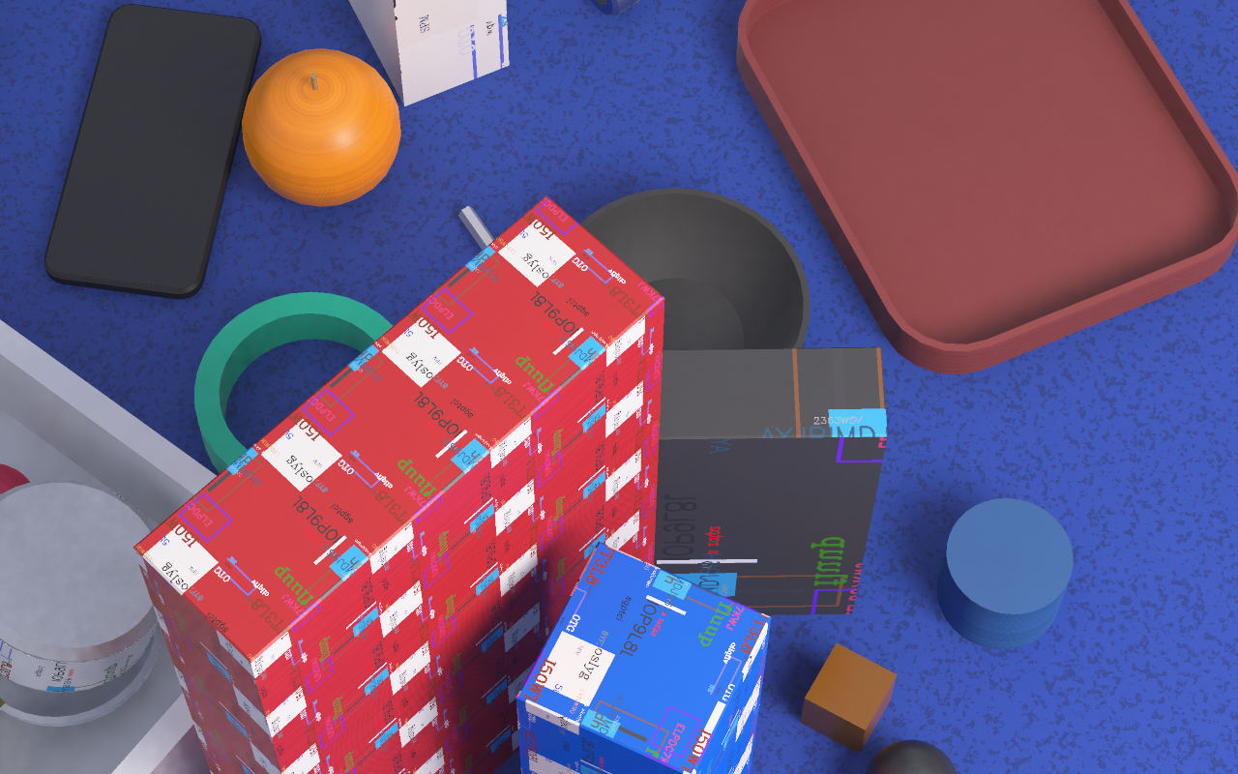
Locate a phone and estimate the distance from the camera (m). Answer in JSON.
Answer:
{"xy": [154, 152], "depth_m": 1.356}

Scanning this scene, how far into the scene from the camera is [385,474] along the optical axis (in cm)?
96.7

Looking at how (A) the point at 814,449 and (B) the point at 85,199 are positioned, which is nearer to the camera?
(A) the point at 814,449

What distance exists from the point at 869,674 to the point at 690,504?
4.77 inches

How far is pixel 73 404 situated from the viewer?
1220 millimetres

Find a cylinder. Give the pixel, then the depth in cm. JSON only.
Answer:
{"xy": [1004, 573], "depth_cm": 122.7}

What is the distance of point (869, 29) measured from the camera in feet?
4.58

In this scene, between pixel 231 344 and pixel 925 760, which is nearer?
pixel 925 760

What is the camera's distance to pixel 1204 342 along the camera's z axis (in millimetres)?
1322

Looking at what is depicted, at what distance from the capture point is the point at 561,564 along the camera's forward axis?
110.8cm

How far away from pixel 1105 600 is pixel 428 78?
395mm

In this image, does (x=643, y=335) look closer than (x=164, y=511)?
Yes

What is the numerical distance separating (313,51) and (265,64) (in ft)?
0.24

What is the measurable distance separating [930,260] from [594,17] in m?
0.20

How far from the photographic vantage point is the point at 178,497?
4.006 ft

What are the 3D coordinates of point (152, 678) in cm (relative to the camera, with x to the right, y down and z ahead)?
(-19.8, 12.4, 124.2)

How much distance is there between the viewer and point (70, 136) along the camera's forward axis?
4.491 ft

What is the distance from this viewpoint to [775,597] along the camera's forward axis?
124.2 cm

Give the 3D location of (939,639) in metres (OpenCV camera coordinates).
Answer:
(0.138, 0.108, 1.255)
